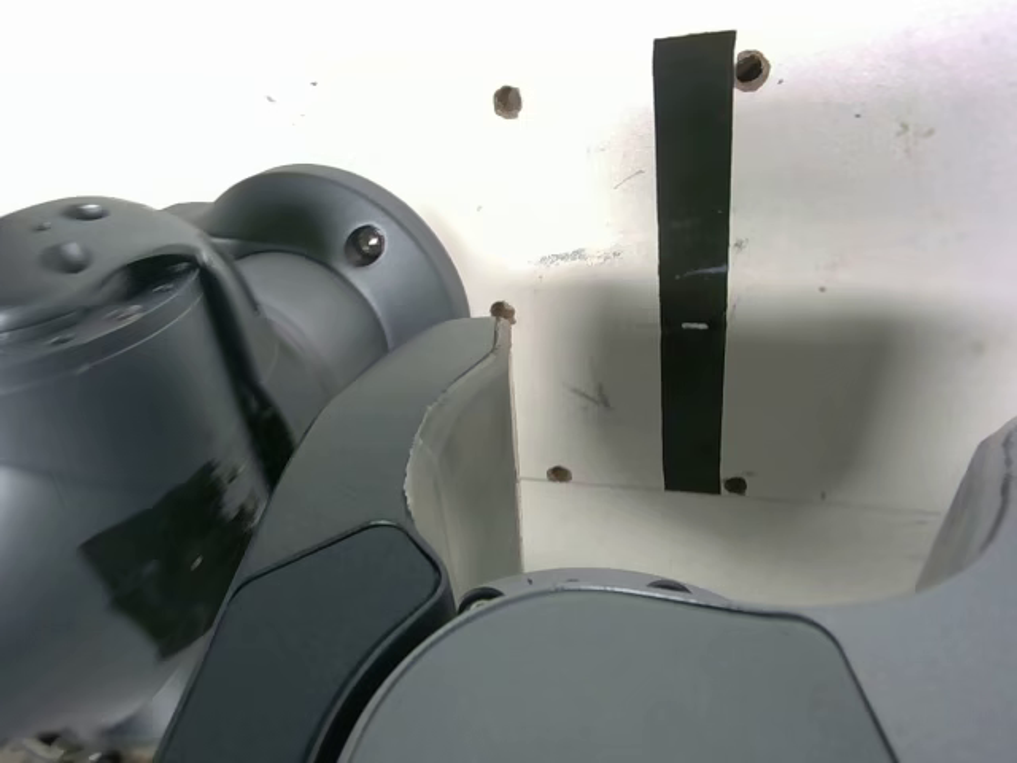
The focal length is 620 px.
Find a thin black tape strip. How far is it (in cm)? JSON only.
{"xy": [695, 263], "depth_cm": 18.5}
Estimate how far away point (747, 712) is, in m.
0.049
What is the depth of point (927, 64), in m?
0.145
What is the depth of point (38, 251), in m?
0.117
